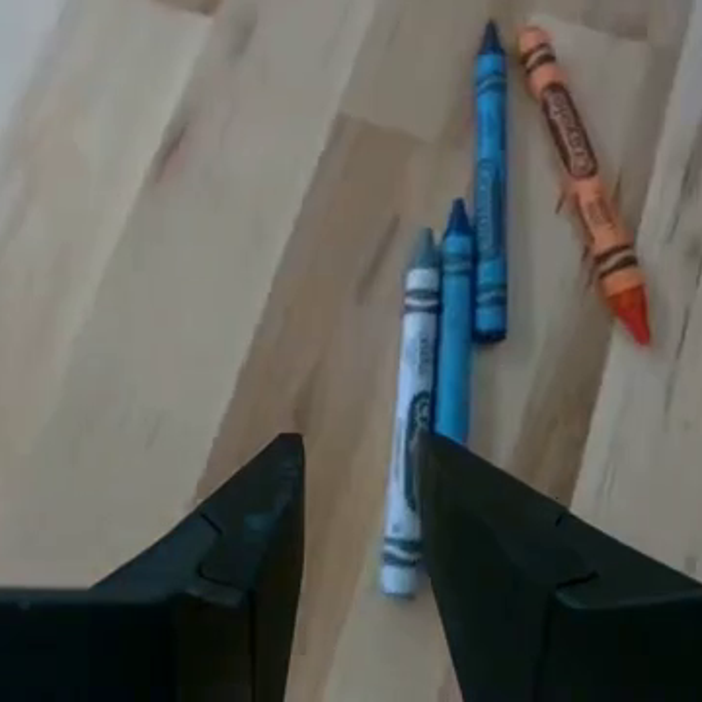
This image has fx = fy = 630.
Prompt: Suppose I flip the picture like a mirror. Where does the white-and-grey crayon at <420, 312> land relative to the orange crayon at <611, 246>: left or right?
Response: right

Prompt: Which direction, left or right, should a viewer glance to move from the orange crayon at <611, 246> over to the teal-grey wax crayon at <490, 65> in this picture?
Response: left

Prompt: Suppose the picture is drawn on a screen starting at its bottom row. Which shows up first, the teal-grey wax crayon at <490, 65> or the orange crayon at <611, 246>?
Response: the orange crayon

